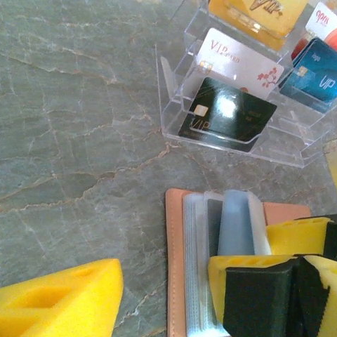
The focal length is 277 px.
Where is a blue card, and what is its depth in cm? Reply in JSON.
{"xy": [322, 76], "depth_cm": 28.2}
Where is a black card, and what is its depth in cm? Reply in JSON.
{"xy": [229, 115], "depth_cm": 24.1}
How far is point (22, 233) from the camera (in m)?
0.14
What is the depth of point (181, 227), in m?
0.20
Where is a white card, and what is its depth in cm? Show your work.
Position in the image: (238, 60)
Opposite edges: (230, 81), (248, 47)
Size in the image = √((248 - 230)² + (81 - 47)²) = 38 px
Real size ≈ 3.0 cm
Distance from the camera = focal length · real size / size in the image = 277 · 3.0 / 38 = 21.9 cm
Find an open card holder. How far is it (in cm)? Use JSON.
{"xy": [175, 232], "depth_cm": 19.7}
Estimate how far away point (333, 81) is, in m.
0.29
